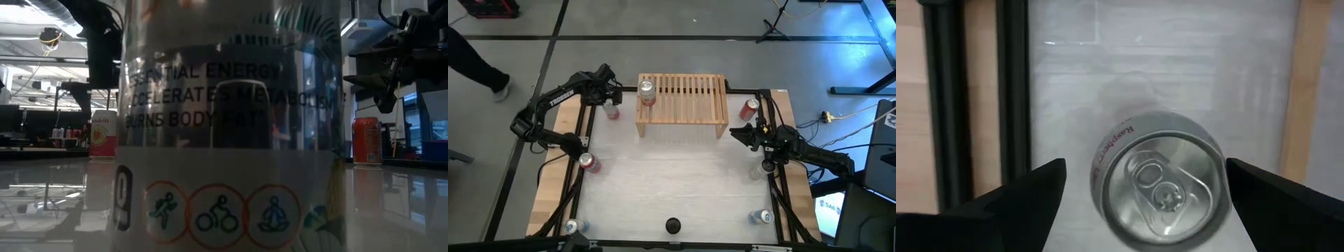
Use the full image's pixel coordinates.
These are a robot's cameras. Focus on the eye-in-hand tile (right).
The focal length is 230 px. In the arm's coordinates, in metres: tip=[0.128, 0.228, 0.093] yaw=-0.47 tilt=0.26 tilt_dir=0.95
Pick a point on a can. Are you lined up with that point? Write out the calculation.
Can: pixel (1160, 183)
Spot straight below the gripper: (1143, 167)
Gap right in the picture ≈ 0.007 m
Gap up in the picture ≈ -0.005 m
Picture right, in the arm's axes = (cos(yaw), sin(yaw)) = (cos(-0.47), sin(-0.47)) = (0.892, -0.453)
Picture up, in the arm's axes = (-sin(yaw), cos(yaw)) = (0.453, 0.892)
Move = gap right * picture right + gap up * picture up = 0.007 * (0.892, -0.453) + (-0.005) * (0.453, 0.892) = (0.004, -0.008) m
New position = tip + move = (0.128, 0.228) + (0.004, -0.008) = (0.132, 0.220) m
Length of the move = sqrt(0.004^2 + (-0.008)^2) = 0.009 m
Lined up (within 0.02 m)? 0.009 < 0.02, so yes
